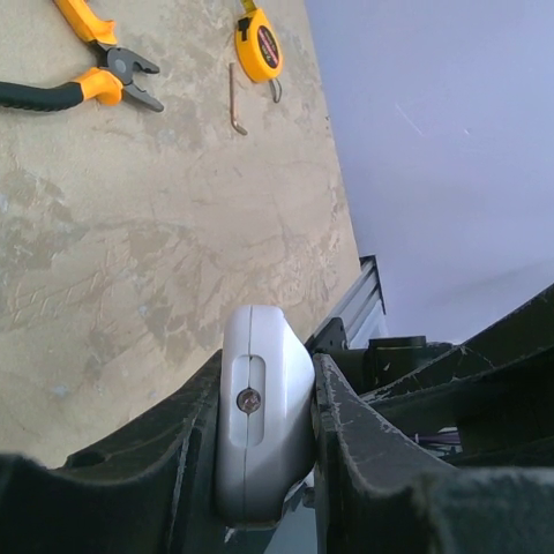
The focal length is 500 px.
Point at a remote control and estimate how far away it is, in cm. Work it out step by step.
Position in the image: (264, 421)
Edge pixels: (262, 524), (274, 305)
Span in pixels = sqrt((274 - 262)**2 + (524 - 305)**2) = 219 px
Physical span ~ 4.6 cm
Distance = focal length * physical span / span in pixels = 500 * 4.6 / 219 = 10.5 cm
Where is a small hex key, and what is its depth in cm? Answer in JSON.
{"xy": [232, 97], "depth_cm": 44.3}
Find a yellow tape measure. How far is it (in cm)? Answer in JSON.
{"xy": [259, 49], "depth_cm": 45.6}
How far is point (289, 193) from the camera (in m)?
0.53
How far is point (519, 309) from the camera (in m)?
0.18
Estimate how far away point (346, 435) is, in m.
0.09
